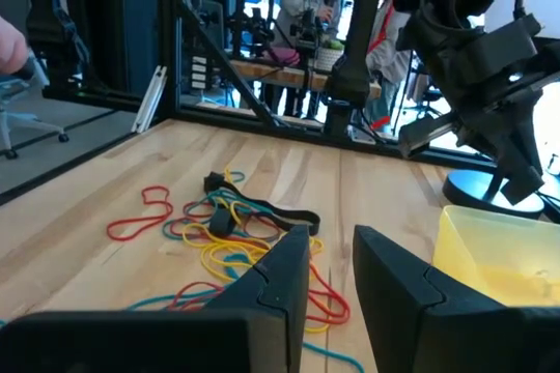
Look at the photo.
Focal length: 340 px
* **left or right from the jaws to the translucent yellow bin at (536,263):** Right.
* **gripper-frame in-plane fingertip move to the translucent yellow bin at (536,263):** Right 264 mm; down 172 mm.
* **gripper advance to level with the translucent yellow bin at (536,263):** 245 mm.
